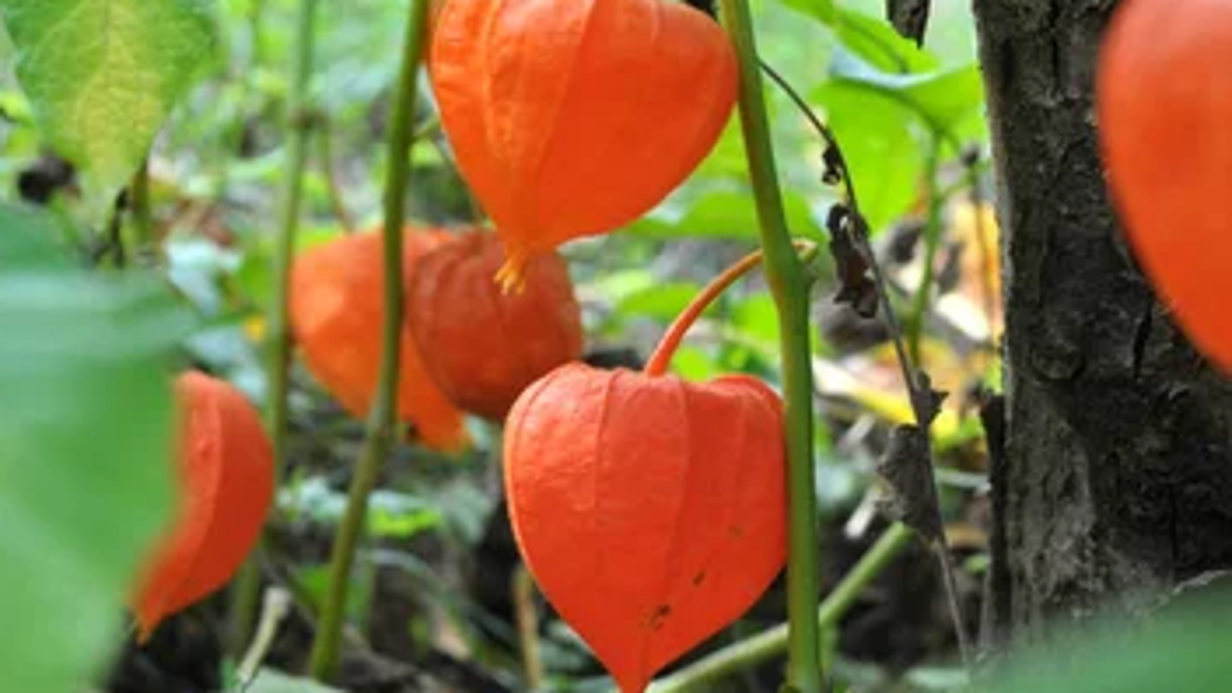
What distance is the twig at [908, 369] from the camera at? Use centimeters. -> Seen from the camera, the twig at [908, 369] lies at a depth of 64.0 cm.
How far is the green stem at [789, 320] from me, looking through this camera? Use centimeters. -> Measured from the camera, the green stem at [789, 320] is 58.5 cm away.
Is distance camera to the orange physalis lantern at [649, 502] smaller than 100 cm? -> yes
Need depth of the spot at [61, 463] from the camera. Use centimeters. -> The camera is separated from the spot at [61, 463] by 36.9 cm.
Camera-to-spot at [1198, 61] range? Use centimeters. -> Looking through the camera, the spot at [1198, 61] is about 39.1 cm away.
